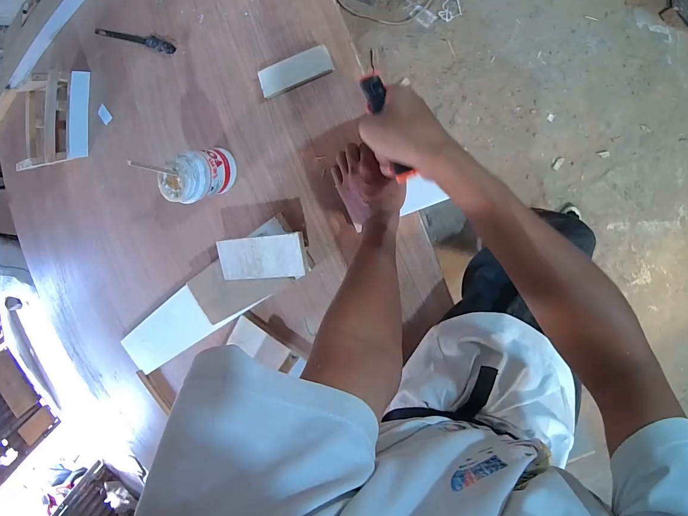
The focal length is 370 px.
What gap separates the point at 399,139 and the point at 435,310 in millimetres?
366

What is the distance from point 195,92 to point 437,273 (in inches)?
21.32

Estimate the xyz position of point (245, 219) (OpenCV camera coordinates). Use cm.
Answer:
(-17.5, -6.6, 63.5)

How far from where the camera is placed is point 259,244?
58.0 centimetres

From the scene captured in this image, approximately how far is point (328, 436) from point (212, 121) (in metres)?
0.58

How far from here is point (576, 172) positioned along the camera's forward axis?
112.5cm

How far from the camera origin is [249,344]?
686 mm

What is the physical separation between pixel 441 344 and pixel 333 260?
237 mm

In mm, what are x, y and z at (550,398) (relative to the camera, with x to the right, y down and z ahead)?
(291, 211, 447)

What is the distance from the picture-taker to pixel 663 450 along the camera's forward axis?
0.15m

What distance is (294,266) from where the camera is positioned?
58.2 centimetres

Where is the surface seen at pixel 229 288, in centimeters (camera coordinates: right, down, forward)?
(-20.7, 5.5, 63.9)

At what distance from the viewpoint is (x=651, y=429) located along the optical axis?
0.572ft

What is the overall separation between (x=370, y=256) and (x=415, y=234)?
0.18 meters

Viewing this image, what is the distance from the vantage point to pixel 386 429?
0.34 m

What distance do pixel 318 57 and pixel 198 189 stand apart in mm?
270

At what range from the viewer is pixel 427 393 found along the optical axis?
0.43 meters

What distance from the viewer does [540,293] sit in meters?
0.27
